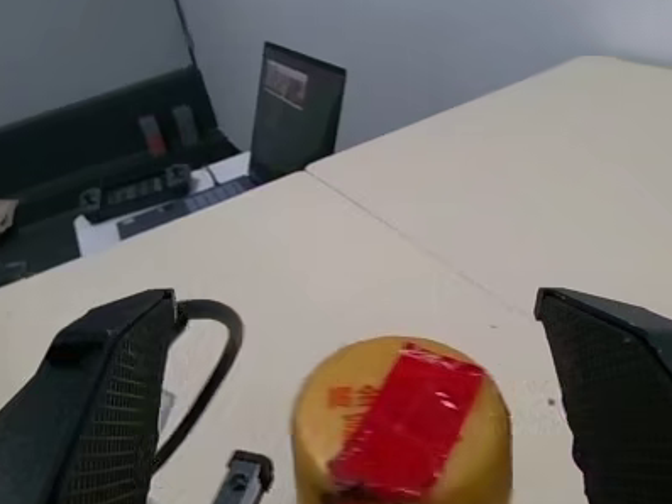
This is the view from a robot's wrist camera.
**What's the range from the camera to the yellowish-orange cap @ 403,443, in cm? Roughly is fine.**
9 centimetres

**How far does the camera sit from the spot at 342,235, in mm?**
559 millimetres

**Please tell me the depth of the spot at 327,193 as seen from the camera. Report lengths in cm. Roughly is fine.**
64 centimetres

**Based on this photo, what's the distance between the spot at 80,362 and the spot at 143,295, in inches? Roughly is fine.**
1 inch

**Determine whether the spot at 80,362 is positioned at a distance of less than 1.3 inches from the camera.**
no

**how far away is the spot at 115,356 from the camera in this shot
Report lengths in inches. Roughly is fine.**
3 inches

